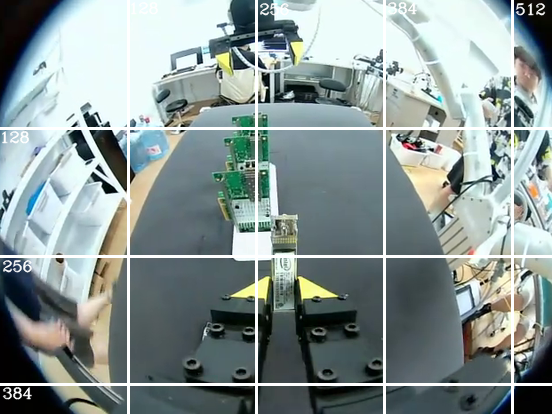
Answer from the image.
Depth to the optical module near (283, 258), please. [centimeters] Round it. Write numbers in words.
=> eleven centimetres
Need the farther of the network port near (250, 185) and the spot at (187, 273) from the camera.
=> the spot at (187, 273)
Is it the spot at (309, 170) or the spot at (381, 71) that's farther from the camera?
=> the spot at (381, 71)
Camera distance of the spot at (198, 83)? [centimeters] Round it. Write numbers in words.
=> two hundred forty centimetres
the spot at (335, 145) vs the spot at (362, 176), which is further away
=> the spot at (335, 145)
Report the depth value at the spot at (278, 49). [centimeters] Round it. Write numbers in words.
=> one hundred ninety-three centimetres
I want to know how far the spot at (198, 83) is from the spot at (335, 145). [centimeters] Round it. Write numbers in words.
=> three hundred five centimetres
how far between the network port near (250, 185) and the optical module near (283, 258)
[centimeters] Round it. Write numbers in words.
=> twelve centimetres
